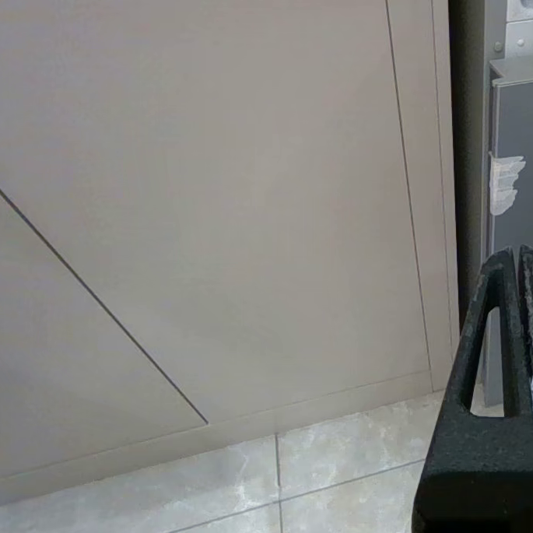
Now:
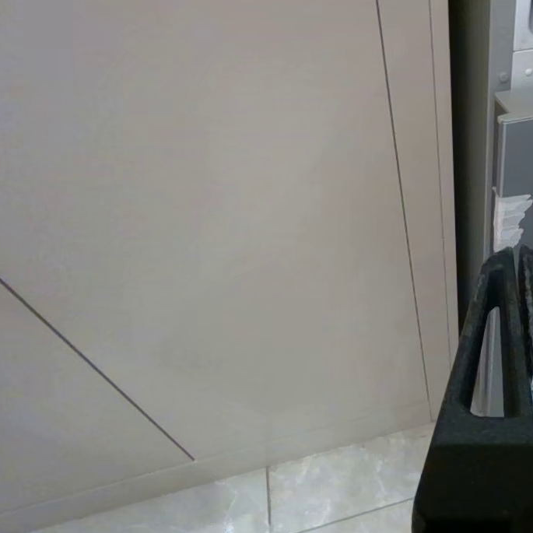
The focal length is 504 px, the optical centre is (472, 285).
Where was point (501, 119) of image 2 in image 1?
[495, 83]
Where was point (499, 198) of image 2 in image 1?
[495, 160]
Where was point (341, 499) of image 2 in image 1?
[347, 462]
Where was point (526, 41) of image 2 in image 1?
[518, 13]
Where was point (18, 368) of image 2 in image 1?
[51, 321]
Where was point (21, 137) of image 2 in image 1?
[66, 95]
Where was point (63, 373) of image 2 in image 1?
[91, 328]
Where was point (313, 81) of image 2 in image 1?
[326, 48]
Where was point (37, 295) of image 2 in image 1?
[72, 248]
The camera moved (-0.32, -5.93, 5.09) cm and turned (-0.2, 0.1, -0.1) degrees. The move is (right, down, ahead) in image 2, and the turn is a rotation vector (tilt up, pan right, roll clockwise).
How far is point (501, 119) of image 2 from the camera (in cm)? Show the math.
Match in image 1: (495, 83)
Lens distortion: small
With the camera's turn undone = (495, 83) rotated by (0.2, -0.1, 0.1) degrees = (495, 81)
Disparity in y = 81 − 119 = -38 px
Pixels from centre = 81 − 285 = -204 px
Depth = (focal length × move down − pixels from centre × move ahead) / disparity = (504 × (-5.93) − (-204) × 5.09) / (-38) = (-2988.72 − (-1038.36)) / (-38) = -1950.36 / (-38) = 51.3 cm
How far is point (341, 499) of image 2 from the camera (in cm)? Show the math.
Match in image 1: (347, 462)
Lens distortion: small
With the camera's turn undone = (347, 462) rotated by (0.2, -0.1, 0.1) degrees = (346, 460)
Disparity in y = 460 − 499 = -39 px
Pixels from centre = 460 − 285 = 175 px
Depth = (focal length × move down − pixels from centre × move ahead) / disparity = (504 × (-5.93) − 175 × 5.09) / (-39) = (-2988.72 − 890.75) / (-39) = -3879.47 / (-39) = 99.5 cm
